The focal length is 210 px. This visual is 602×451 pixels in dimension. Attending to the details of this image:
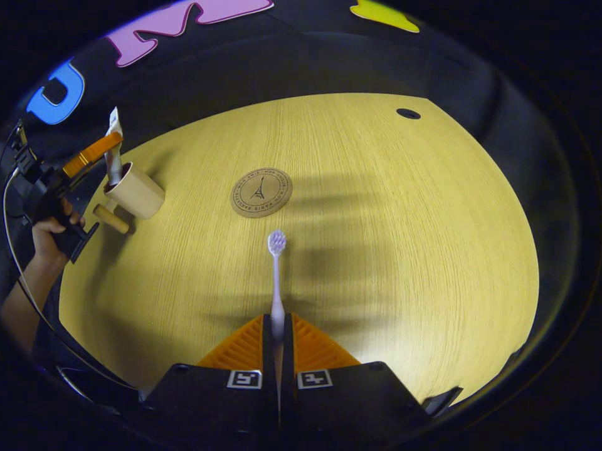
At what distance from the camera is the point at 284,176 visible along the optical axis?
0.934ft

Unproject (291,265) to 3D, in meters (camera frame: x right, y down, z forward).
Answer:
(-0.010, 0.049, 0.216)

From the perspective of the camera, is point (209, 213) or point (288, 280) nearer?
point (288, 280)

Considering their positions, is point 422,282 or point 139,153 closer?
point 422,282

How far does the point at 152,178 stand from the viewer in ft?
1.182

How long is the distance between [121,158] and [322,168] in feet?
2.357

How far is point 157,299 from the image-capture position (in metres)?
0.212

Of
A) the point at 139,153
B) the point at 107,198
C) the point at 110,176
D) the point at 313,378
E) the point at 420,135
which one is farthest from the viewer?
the point at 139,153

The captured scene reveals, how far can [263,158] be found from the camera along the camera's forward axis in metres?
0.316

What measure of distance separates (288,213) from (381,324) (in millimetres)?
182

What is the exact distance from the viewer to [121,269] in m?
0.246

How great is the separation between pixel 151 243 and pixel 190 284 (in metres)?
0.126

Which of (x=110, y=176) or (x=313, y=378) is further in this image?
(x=110, y=176)

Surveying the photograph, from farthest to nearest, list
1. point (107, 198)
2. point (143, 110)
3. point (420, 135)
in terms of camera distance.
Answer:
point (107, 198)
point (143, 110)
point (420, 135)

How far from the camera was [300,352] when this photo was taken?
91mm

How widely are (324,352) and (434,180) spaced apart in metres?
0.288

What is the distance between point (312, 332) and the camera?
4.56 inches

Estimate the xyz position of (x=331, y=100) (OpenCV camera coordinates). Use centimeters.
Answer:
(8.9, -34.5, 40.2)

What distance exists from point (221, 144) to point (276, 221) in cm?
25.9

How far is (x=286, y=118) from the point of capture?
14.97 inches

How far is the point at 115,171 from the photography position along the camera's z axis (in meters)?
0.217

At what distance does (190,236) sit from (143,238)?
0.115 meters

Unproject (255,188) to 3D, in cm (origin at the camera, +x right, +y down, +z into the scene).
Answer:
(-6.4, -6.2, 28.1)
